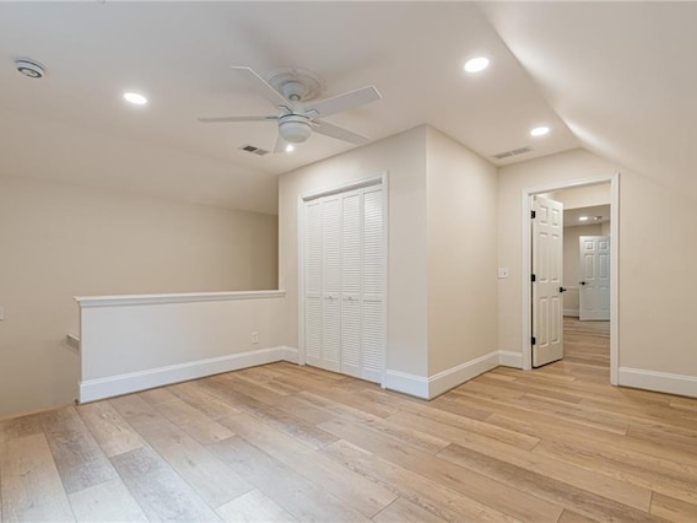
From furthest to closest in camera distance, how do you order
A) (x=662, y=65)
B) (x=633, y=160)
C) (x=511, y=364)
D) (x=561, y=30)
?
(x=511, y=364) → (x=633, y=160) → (x=561, y=30) → (x=662, y=65)

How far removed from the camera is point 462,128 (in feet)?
11.1

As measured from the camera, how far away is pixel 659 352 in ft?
11.2

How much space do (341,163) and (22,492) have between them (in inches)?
139

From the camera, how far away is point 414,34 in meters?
2.06

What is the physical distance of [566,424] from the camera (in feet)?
8.90

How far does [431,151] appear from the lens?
3.38 meters

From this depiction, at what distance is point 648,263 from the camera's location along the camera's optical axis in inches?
137

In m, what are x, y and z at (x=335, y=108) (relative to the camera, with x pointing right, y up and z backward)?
(-0.08, 0.98, -2.34)

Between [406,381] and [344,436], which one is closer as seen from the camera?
[344,436]

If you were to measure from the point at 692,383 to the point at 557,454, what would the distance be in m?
2.04

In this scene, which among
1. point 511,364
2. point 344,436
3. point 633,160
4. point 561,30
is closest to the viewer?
point 561,30

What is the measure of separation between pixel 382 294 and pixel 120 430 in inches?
94.6

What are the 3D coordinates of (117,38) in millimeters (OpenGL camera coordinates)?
(-1339, 1288, -2101)

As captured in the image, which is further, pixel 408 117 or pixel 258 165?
pixel 258 165

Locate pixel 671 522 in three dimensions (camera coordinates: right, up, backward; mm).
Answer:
(1443, -1165, -1630)

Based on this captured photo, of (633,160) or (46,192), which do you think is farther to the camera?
(46,192)

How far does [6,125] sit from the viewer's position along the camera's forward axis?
3.22m

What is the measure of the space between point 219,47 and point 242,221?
3932 mm

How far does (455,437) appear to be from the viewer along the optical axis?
2.48 meters

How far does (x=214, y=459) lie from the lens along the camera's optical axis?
2.19 m

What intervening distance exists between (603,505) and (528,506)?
0.37 m

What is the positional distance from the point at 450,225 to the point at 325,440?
2.28 metres
